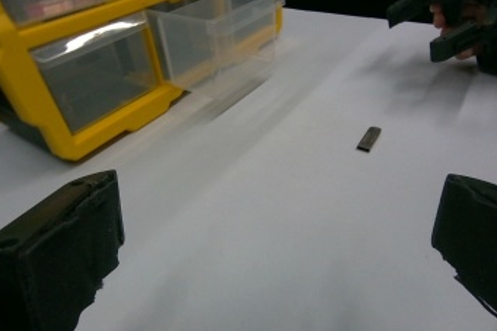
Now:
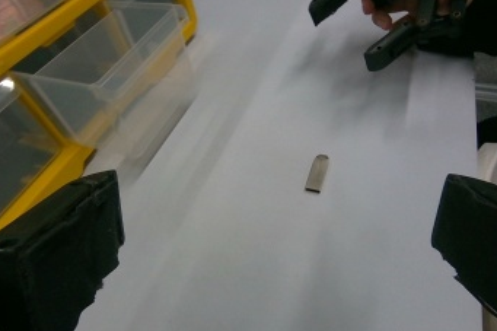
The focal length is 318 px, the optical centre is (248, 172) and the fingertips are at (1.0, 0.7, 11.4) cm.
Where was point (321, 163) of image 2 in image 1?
[373, 132]
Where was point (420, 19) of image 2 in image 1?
[486, 20]
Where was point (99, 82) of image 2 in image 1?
[215, 19]
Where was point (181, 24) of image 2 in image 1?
[279, 3]
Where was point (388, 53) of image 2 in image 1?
[452, 45]
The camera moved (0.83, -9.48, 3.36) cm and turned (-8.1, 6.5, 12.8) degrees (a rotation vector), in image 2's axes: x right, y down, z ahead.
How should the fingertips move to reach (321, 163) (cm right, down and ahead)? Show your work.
Match in image 1: (373, 132)
Lens distortion: small
With the camera's turn undone = (373, 132) rotated by (8.1, -6.5, -12.8) degrees = (320, 65)
Parallax in y = 65 - 163 = -98 px
Pixels from centre = 65 - 172 = -107 px
Depth = (focal length * move down - pixels from centre * move ahead) / parallax = (318 * (-9.48) - (-107) * 3.36) / (-98) = (-3014.64 - (-359.52)) / (-98) = -2655.12 / (-98) = 27.1 cm
Right of the camera = (x - centre x) * depth / focal length = (321 - 248) * 27.1 / 318 = 6.2 cm
Down from the camera = (y - centre y) * depth / focal length = (163 - 172) * 27.1 / 318 = -0.8 cm
From the fingertips = (right, down, depth) - fingertips = (6.2, -0.8, 27.1) - (1.0, 0.7, 11.4) = (5.2, -1.5, 15.7) cm
Is that point where the fingertips would close? no
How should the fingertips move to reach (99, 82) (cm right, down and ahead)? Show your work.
Match in image 1: (215, 19)
Lens distortion: small
With the camera's turn undone = (215, 19) rotated by (8.1, -6.5, -12.8) degrees = (131, -28)
Parallax in y = -28 - 82 = -110 px
Pixels from centre = -28 - 172 = -200 px
Depth = (focal length * move down - pixels from centre * move ahead) / parallax = (318 * (-9.48) - (-200) * 3.36) / (-110) = (-3014.64 - (-672)) / (-110) = -2342.64 / (-110) = 21.3 cm
Right of the camera = (x - centre x) * depth / focal length = (99 - 248) * 21.3 / 318 = -10.0 cm
Down from the camera = (y - centre y) * depth / focal length = (82 - 172) * 21.3 / 318 = -6.0 cm
From the fingertips = (right, down, depth) - fingertips = (-10.0, -6.0, 21.3) - (1.0, 0.7, 11.4) = (-11.0, -6.7, 9.9) cm
Is that point where the fingertips would close? no
